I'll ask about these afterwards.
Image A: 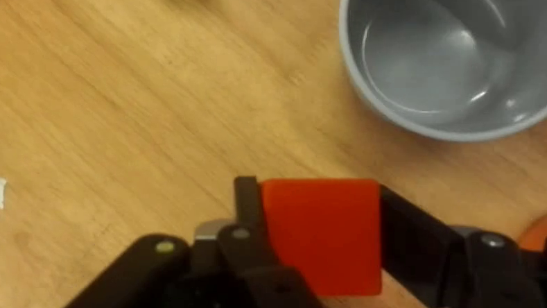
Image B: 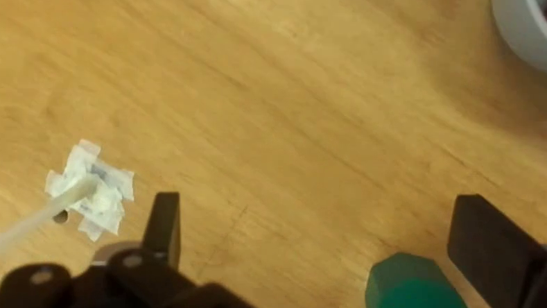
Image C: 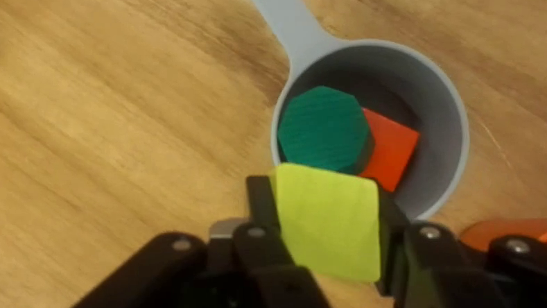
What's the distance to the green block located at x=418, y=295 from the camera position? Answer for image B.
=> 7.9 inches
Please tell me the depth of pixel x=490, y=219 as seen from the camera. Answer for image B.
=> 5.7 inches
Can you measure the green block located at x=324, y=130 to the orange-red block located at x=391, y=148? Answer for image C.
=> 1.8 inches
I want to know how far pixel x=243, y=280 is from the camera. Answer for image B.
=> 10.1 inches
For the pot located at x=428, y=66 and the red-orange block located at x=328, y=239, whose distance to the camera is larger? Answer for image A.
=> The pot
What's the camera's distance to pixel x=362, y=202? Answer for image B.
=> 9.7 inches
